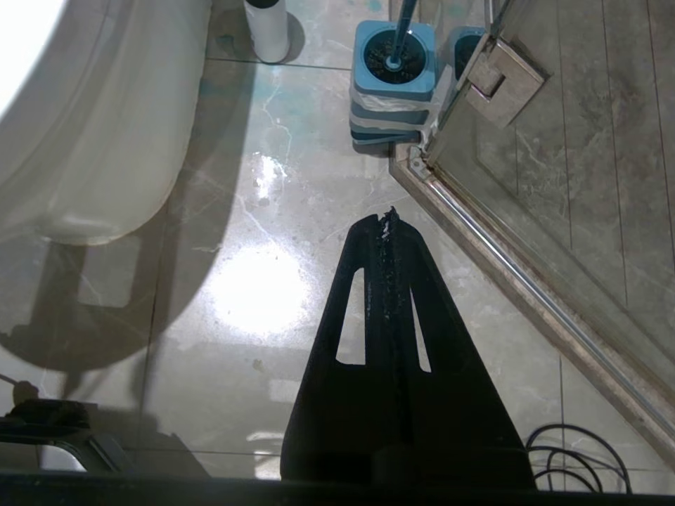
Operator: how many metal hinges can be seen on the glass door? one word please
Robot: one
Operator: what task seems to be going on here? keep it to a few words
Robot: unclear, maybe bathroom cleaning
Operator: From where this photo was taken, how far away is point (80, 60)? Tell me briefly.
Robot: Depth: 33.1 cm.
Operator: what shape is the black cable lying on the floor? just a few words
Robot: coiled in loose loops
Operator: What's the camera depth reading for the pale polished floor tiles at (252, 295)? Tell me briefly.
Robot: Close to 65.1 cm.
